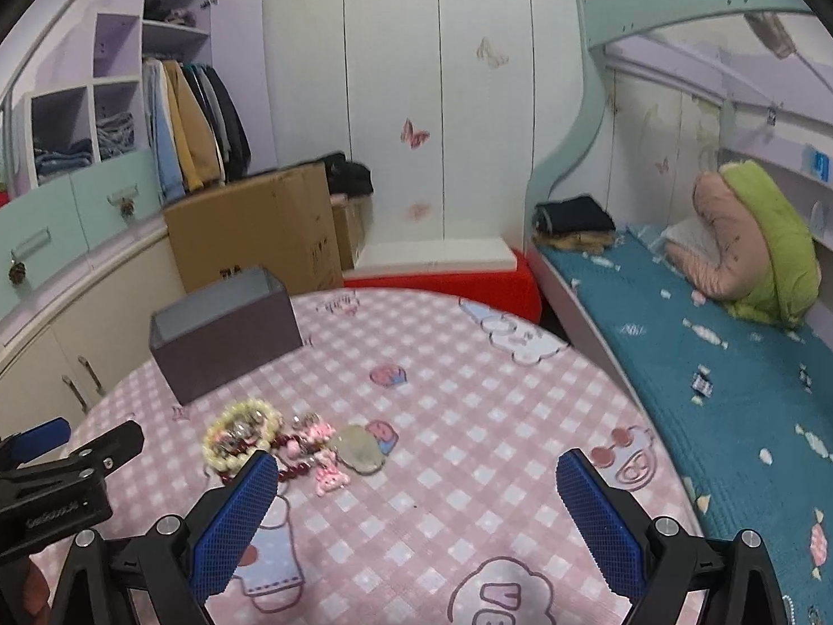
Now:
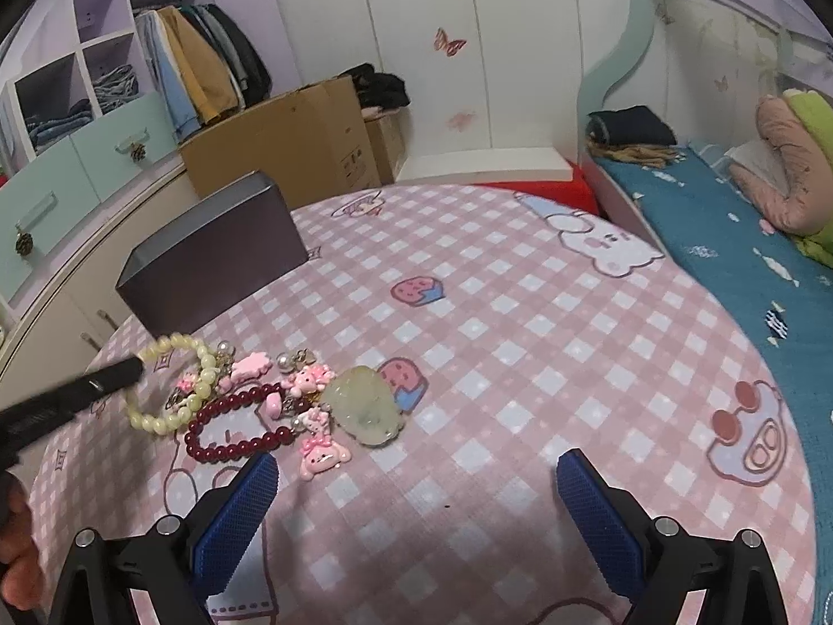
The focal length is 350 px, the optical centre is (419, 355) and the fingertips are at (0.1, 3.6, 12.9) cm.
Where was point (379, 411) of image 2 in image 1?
[370, 451]
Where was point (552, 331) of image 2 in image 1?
[480, 403]
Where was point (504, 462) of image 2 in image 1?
[448, 481]
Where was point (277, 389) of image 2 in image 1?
[295, 439]
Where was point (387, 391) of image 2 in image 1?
[373, 440]
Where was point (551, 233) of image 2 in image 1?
[484, 334]
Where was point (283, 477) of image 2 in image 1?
[303, 496]
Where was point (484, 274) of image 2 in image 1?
[434, 365]
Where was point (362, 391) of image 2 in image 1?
[357, 439]
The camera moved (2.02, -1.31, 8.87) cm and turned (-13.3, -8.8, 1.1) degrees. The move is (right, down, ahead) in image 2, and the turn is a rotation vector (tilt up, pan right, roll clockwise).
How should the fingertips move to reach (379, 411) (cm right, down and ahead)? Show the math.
In image 1: (370, 451)
Lens distortion: small
Corrected for the turn = (370, 451) rotated by (13.3, 8.8, -1.1) degrees = (426, 367)
Shift in x = 426 − 379 = 47 px
Pixels from centre = 426 − 419 = 7 px
Depth = (focal length × move right − pixels from centre × move ahead) ÷ shift = (350 × 2.02 − 7 × 8.87) ÷ 47 = (707 − 62.09) ÷ 47 = 644.91 ÷ 47 = 13.7 cm
Right of the camera = (x − centre x) × depth ÷ focal length = (379 − 419) × 13.7 ÷ 350 = -1.6 cm
Down from the camera = (y − centre y) × depth ÷ focal length = (411 − 355) × 13.7 ÷ 350 = 2.2 cm
From the fingertips = (right, down, depth) − fingertips = (-1.6, 2.2, 13.7) − (0.1, 3.6, 12.9) = (-1.7, -1.4, 0.8) cm
Would the fingertips close on that exact spot? maybe
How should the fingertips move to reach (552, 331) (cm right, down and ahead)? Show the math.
In image 1: (480, 403)
Lens distortion: too large to triangulate
Estimated depth ≈ 16.5 cm
Right of the camera ≈ 6.7 cm
Down from the camera ≈ -1.2 cm
From the fingertips = (right, down, depth) − fingertips = (6.7, -1.2, 16.5) − (0.1, 3.6, 12.9) = (6.6, -4.8, 3.6) cm
Would the fingertips close on that exact spot? no
